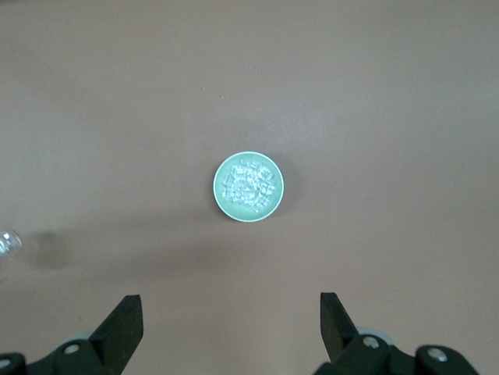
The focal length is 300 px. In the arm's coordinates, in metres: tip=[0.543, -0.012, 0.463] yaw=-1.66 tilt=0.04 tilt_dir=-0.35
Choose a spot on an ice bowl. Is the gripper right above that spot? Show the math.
Ice bowl: at (248, 187)
Where the gripper would land: (241, 201)
Offset right in the picture ≈ 0.014 m
Offset up in the picture ≈ 0.028 m
Picture right, in the arm's axes = (cos(yaw), sin(yaw)) = (cos(-1.66), sin(-1.66)) = (-0.089, -0.996)
Picture up, in the arm's axes = (-sin(yaw), cos(yaw)) = (0.996, -0.089)
Move = offset right * picture right + offset up * picture up = 0.014 * (-0.089, -0.996) + 0.028 * (0.996, -0.089) = (0.027, -0.016) m
Target = tip + move = (0.543, -0.012) + (0.027, -0.016) = (0.570, -0.028) m
Distance to move = sqrt(0.027^2 + (-0.016)^2) = 0.031 m
Lined up (within 0.02 m)? 0.031 >= 0.02, so no
